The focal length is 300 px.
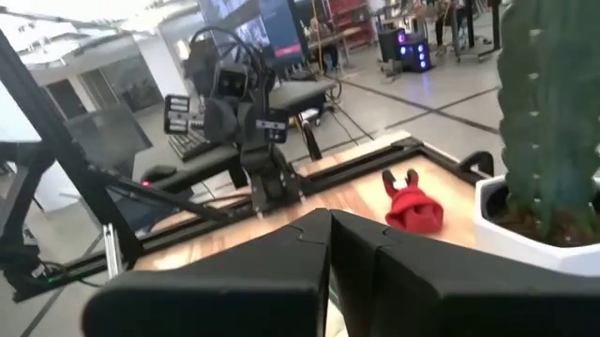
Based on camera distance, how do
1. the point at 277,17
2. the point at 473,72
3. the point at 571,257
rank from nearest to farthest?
the point at 571,257
the point at 277,17
the point at 473,72

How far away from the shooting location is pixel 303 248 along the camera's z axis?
0.06m

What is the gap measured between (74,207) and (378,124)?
392.6 centimetres

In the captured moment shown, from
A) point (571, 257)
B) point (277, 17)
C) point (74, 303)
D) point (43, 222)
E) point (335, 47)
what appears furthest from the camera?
point (335, 47)

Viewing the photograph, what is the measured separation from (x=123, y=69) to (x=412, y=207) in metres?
4.79

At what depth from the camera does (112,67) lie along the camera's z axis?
163.67 inches

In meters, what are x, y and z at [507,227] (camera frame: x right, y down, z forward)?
(0.213, 0.059, 0.311)

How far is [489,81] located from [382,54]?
1917 mm

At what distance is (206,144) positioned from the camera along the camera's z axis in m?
1.09

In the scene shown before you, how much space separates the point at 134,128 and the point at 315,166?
70.46 inches

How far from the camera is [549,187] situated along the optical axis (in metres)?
0.27

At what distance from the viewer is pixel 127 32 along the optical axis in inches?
160.25

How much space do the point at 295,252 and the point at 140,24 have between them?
16.325ft

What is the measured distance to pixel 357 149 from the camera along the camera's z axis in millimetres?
877

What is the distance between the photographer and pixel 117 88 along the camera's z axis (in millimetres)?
4270

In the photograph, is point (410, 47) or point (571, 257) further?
point (410, 47)

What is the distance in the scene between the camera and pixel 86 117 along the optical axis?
199.8 centimetres

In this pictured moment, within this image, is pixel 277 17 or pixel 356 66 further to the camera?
pixel 356 66

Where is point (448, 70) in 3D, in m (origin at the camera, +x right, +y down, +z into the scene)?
(2.215, -1.506, 4.534)

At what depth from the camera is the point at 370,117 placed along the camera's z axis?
3718mm

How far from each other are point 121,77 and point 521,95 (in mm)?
4967

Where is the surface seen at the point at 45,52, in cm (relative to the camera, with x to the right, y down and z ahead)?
(-329.7, -152.7, 389.3)
